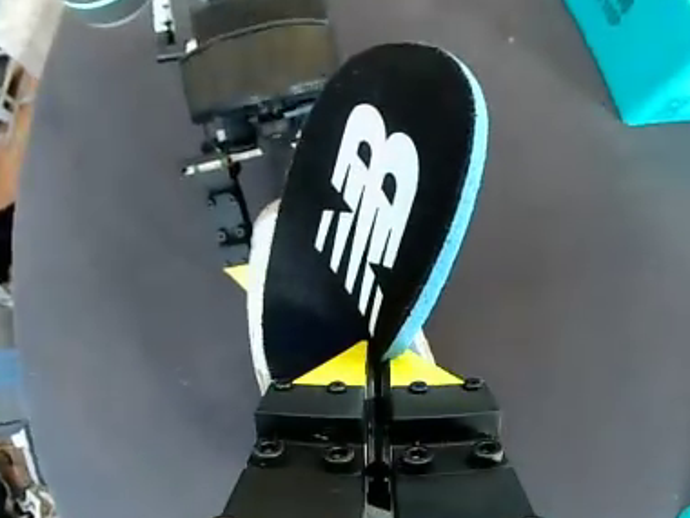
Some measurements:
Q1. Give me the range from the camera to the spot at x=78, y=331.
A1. ~28.9 cm

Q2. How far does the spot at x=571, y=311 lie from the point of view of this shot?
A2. ~25.7 cm

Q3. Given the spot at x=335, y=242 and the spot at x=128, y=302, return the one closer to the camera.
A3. the spot at x=335, y=242

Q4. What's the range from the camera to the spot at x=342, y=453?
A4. ~7.5 cm

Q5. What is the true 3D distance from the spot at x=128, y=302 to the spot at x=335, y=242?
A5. ~25.0 cm

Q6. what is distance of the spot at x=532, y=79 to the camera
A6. ~28.3 cm

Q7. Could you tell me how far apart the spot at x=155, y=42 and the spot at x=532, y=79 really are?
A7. ~38.4 cm

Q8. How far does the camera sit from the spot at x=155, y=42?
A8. ~32.4 cm

